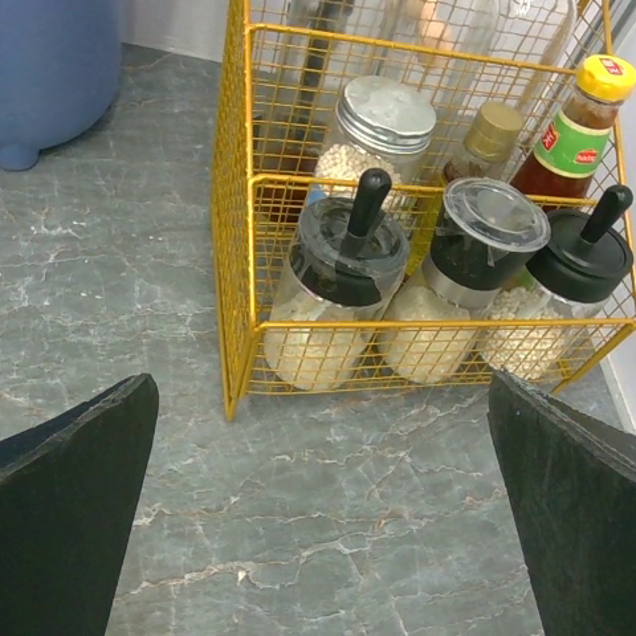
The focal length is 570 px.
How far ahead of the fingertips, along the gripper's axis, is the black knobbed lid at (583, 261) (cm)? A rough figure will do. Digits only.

16

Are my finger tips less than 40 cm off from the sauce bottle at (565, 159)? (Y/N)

Y

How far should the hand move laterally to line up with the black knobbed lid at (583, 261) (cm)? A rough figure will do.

16 to the right

